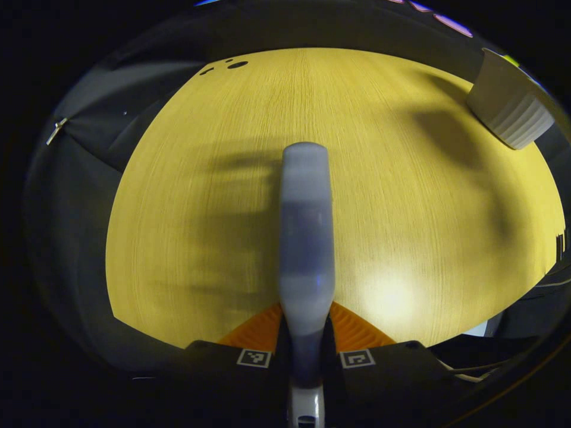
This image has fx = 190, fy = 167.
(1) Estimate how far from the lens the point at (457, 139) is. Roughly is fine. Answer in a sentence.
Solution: The point at (457, 139) sits 18 centimeters from the camera.
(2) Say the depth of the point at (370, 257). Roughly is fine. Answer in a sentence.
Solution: Measured from the camera, the point at (370, 257) is 16 centimeters away.
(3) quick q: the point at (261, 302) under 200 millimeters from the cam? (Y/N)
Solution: Y
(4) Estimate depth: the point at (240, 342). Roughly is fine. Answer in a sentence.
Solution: In camera coordinates, the point at (240, 342) has a depth of 8 centimeters.
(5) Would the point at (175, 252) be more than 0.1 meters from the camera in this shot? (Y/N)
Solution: Y
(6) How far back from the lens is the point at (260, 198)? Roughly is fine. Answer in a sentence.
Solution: The camera is separated from the point at (260, 198) by 19 centimeters.
